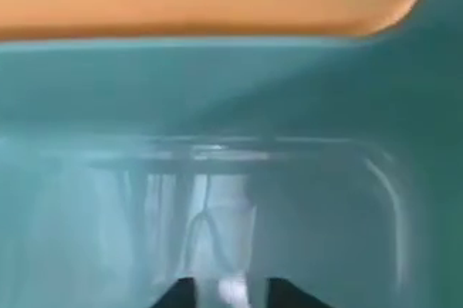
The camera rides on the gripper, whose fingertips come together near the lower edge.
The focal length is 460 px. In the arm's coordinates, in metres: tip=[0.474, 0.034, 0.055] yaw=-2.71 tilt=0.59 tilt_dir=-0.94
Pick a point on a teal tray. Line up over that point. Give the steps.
Teal tray: pixel (37, 176)
Spot straight below the gripper: (244, 303)
Offset right in the picture ≈ -0.081 m
Offset up in the picture ≈ 0.051 m
Picture right, in the arm's axes = (cos(yaw), sin(yaw)) = (cos(-2.71), sin(-2.71)) = (-0.908, -0.418)
Picture up, in the arm's axes = (-sin(yaw), cos(yaw)) = (0.418, -0.908)
Move = offset right × picture right + offset up × picture up = -0.081 × (-0.908, -0.418) + 0.051 × (0.418, -0.908) = (0.095, -0.012) m
New position = tip + move = (0.474, 0.034) + (0.095, -0.012) = (0.569, 0.022) m
Length of the move = √(0.095² + (-0.012)²) = 0.096 m
Lined up already (within 0.02 m)? 0.096 ≥ 0.02, so no
